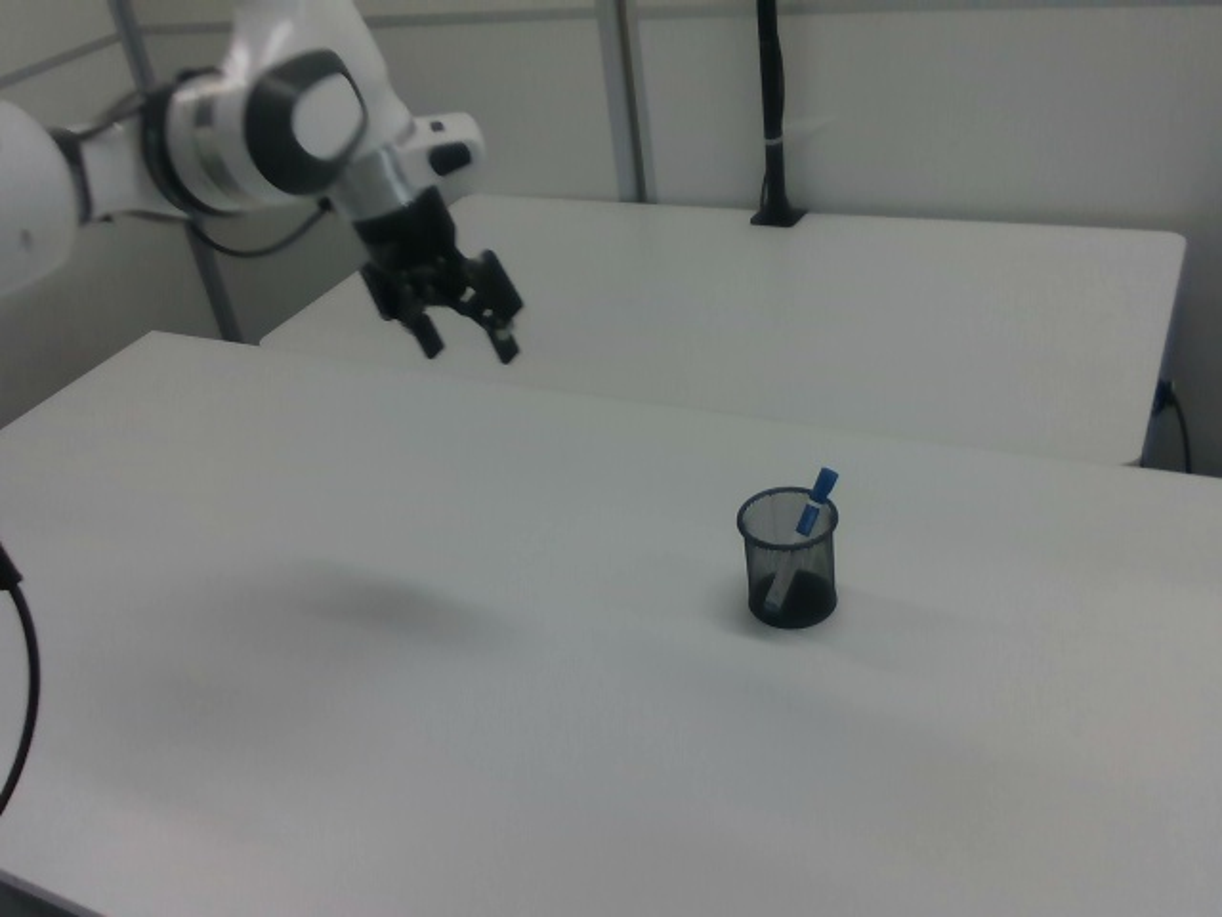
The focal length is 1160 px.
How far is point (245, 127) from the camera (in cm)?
75.9
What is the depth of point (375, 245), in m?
0.924
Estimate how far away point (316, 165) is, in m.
0.791
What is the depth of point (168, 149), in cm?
79.3
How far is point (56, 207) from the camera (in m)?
0.614
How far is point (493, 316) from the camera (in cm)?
95.3
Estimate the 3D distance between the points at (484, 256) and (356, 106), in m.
0.164
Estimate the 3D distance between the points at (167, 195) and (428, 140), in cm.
19.4
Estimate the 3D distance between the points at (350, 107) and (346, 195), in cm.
9.0
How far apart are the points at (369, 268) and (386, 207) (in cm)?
11.7
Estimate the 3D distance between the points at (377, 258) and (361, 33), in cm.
17.5
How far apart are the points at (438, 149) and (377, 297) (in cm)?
17.7
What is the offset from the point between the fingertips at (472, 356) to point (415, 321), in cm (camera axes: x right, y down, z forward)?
-5.1, -3.1, 0.1
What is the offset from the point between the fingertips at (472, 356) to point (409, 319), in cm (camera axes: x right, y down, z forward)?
-5.4, -3.1, -1.1
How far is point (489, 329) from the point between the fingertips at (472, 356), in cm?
6.7
